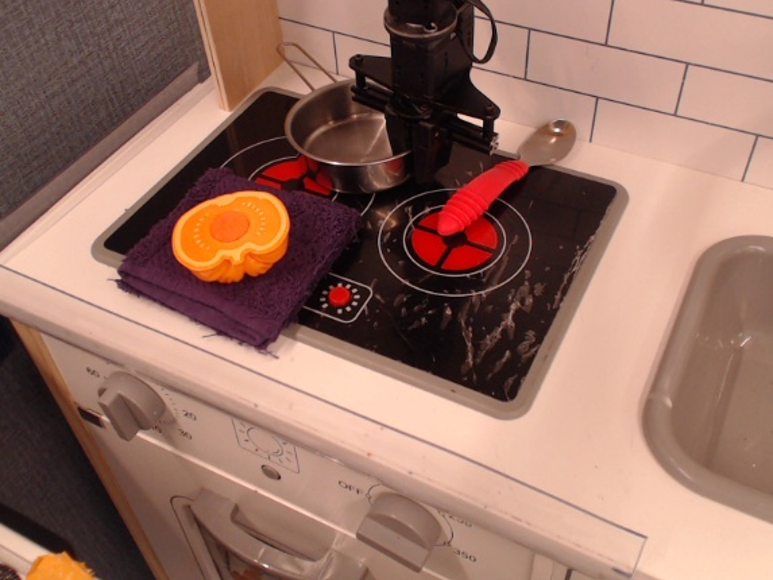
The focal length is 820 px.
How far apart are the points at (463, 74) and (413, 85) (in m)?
0.035
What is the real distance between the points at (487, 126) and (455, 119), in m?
0.026
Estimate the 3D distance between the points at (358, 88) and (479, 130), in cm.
8.4
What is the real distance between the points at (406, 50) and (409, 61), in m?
0.007
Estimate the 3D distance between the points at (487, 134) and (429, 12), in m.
0.079
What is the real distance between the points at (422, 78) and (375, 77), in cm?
3.8
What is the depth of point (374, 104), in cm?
50.7
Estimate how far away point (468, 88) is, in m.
0.475
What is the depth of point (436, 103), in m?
0.467
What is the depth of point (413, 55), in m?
0.451
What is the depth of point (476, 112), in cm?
46.0
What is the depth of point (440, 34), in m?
0.434
